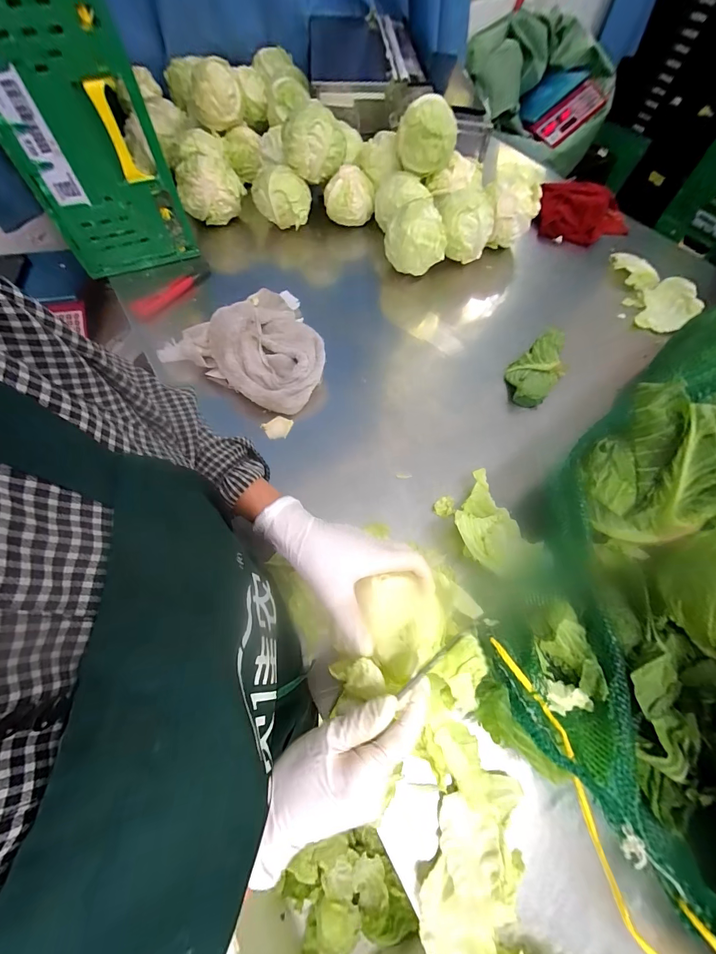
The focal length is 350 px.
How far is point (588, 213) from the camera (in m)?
0.743
